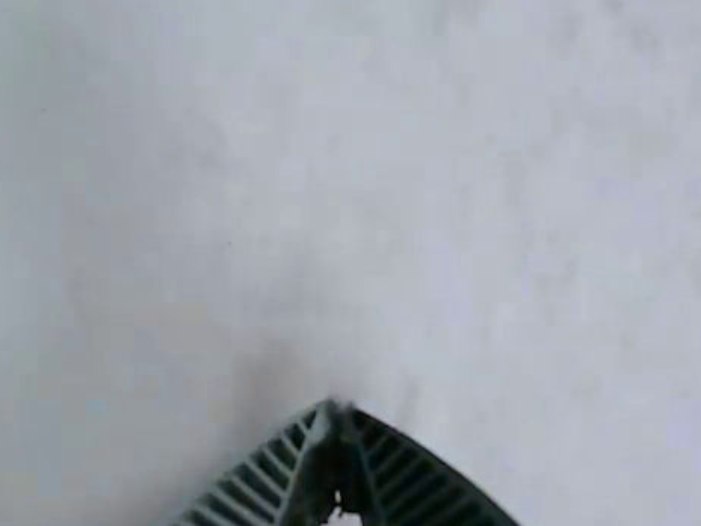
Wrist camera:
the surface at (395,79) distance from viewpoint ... 0.15 m
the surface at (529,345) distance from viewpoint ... 0.15 m
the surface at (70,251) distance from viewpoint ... 0.15 m
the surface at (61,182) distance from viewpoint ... 0.15 m
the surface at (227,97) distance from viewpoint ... 0.15 m
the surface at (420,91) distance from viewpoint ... 0.15 m
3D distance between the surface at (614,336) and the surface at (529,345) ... 0.02 m
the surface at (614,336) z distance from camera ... 0.15 m
